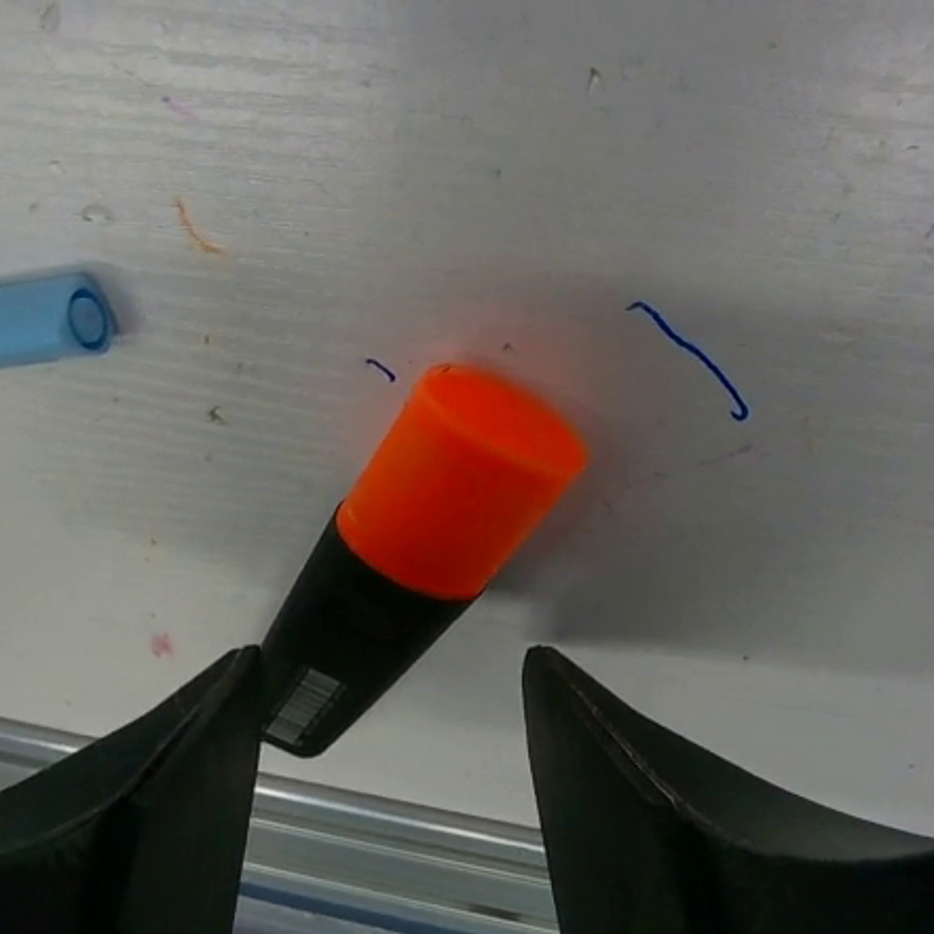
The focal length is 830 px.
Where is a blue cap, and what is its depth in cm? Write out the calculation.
Location: (47, 318)
Edge pixels: (4, 285), (16, 365)
Apparent size = sqrt((16 - 4)^2 + (365 - 285)^2) = 81 px
True size: about 1.2 cm
Depth = focal length * true size / apparent size = 830 * 1.2 / 81 = 12.3 cm
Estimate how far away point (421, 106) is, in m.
0.100
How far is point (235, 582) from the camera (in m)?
0.166
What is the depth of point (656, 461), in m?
0.125
